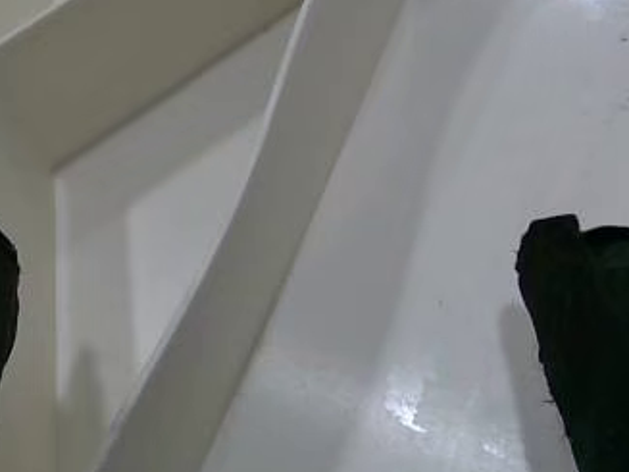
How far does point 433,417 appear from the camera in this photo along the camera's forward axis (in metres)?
0.13

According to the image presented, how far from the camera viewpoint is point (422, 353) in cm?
13.6

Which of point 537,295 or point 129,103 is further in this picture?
point 129,103

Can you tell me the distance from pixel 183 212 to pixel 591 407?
0.09 metres

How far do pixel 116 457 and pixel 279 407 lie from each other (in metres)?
0.04

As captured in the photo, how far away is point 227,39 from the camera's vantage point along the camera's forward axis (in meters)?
0.16

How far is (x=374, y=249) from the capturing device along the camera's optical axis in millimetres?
144

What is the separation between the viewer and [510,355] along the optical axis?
134mm

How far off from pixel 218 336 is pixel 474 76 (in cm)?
7.5

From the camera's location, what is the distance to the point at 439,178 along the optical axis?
14.7 cm

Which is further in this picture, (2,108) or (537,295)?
(2,108)

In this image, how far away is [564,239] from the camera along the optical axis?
0.330 ft

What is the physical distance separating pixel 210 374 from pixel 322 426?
0.085 ft

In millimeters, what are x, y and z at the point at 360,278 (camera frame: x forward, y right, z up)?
(142, 8, -7)

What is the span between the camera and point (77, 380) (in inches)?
5.64

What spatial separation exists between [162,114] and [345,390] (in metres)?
0.07

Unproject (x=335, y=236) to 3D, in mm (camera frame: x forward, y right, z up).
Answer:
(146, 4, 0)

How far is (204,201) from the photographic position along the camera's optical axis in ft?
0.51

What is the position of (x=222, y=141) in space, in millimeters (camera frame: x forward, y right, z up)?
(159, -19, 19)

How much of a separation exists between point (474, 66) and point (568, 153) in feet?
0.08
